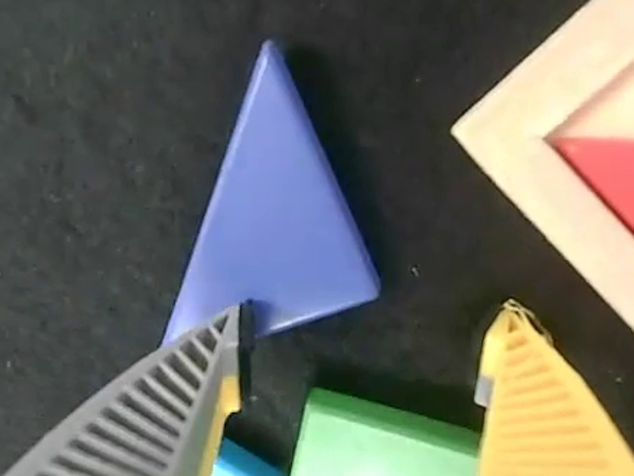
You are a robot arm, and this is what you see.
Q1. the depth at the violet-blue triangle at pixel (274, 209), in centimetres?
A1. 10.8 centimetres.

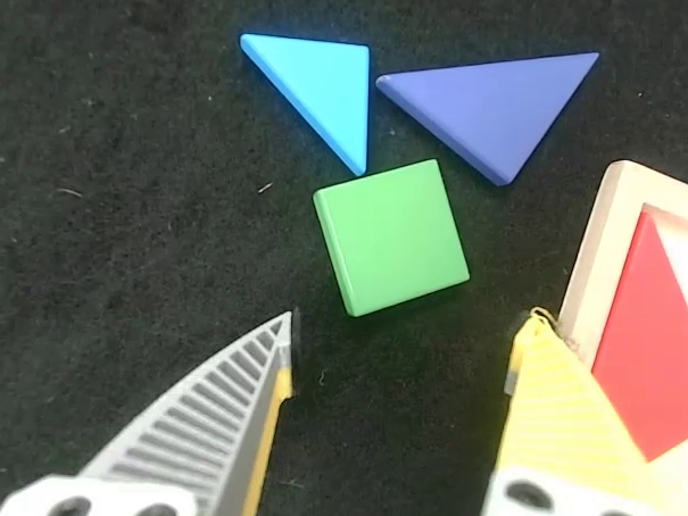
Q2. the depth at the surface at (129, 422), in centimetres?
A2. 13.6 centimetres.

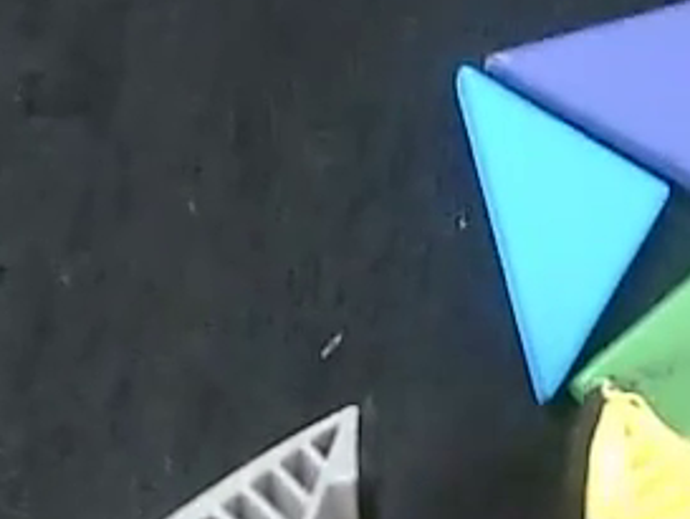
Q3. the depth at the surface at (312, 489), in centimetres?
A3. 11.9 centimetres.

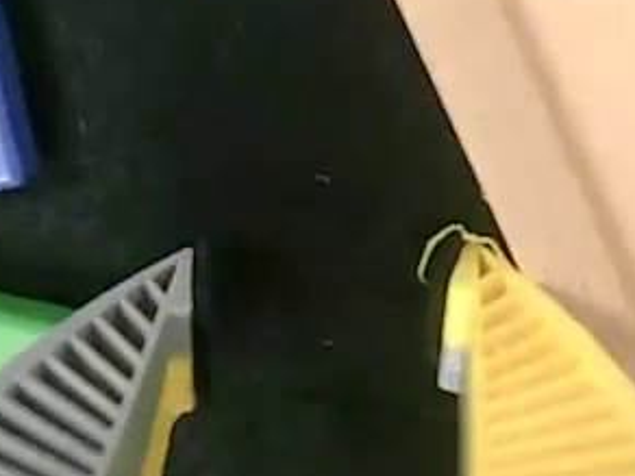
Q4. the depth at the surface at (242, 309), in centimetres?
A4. 12.2 centimetres.

